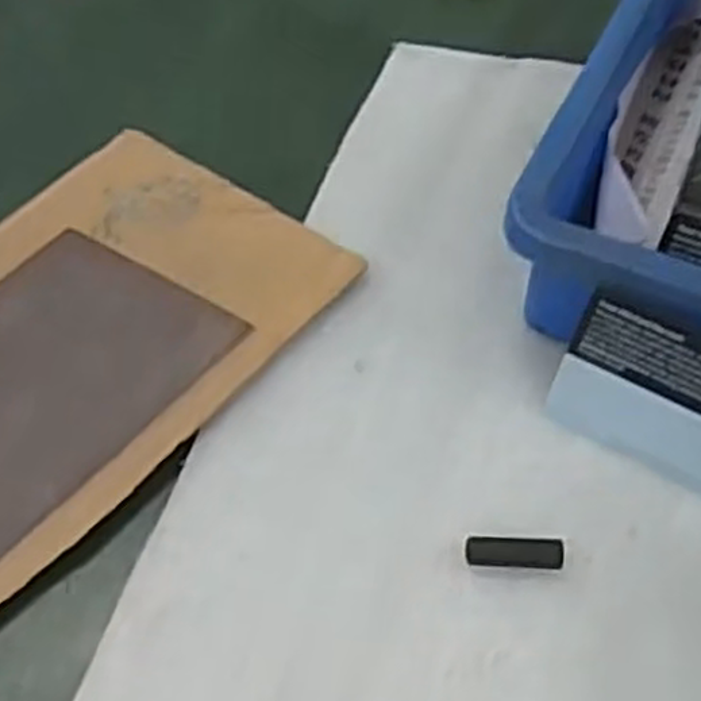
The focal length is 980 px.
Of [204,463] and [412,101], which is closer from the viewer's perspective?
[204,463]

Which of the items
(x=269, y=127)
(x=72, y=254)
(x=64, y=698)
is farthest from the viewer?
(x=269, y=127)

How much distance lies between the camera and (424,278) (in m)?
0.399

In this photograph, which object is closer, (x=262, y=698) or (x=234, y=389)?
(x=262, y=698)

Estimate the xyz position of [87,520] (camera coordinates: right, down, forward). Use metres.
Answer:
(-0.092, 0.059, 0.332)

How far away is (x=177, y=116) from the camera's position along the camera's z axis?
1.528ft

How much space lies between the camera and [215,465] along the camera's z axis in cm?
35.0

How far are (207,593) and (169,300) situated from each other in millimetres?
124

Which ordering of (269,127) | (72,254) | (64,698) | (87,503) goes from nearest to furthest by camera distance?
(64,698), (87,503), (72,254), (269,127)

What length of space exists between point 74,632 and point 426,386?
15.5 centimetres

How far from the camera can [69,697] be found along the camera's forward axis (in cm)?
29.7

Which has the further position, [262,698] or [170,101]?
[170,101]

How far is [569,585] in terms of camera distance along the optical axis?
323mm

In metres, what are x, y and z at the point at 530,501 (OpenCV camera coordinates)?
(0.061, 0.053, 0.342)

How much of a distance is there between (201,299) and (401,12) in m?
0.205

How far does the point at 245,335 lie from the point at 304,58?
174 millimetres

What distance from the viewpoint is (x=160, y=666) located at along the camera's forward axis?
306 millimetres

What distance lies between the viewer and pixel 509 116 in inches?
17.81

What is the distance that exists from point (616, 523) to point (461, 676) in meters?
0.076

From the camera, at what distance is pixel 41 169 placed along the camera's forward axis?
0.445 meters

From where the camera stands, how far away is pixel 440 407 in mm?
366

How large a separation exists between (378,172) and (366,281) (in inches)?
2.43

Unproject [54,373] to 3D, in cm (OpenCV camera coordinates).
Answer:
(-11.2, 0.9, 36.5)
